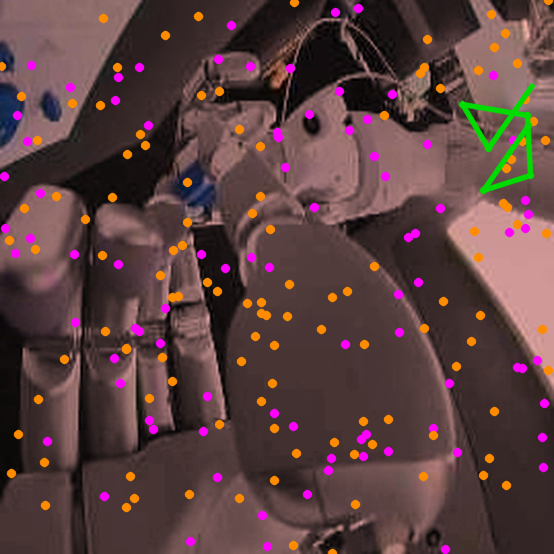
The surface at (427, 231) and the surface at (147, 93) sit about two hundred thirty-six centimetres from each other.
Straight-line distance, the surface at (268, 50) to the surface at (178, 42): one hundred two centimetres.
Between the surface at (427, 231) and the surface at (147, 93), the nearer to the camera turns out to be the surface at (147, 93).
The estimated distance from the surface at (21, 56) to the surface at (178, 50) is thirty-three centimetres.
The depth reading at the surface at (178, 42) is thirty-seven centimetres.
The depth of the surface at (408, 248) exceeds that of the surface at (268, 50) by one hundred seven centimetres.
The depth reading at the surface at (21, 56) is thirteen centimetres.
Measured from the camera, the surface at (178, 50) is forty centimetres away.
